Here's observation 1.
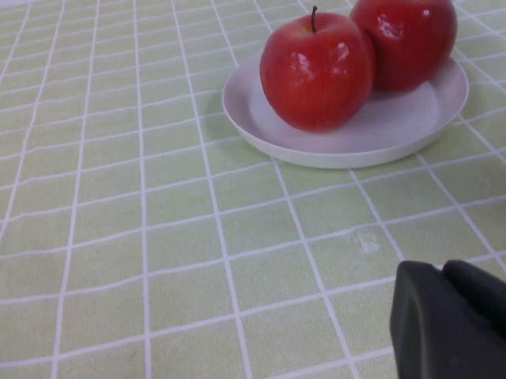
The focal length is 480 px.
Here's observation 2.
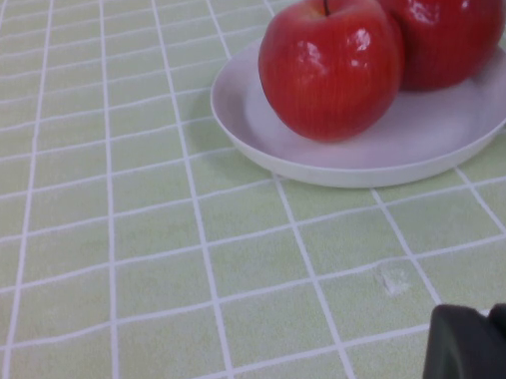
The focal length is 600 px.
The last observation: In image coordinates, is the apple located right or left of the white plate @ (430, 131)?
Left
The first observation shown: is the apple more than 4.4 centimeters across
Yes
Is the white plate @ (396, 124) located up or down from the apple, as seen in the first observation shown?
Down
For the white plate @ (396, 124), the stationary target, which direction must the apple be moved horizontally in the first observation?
Right
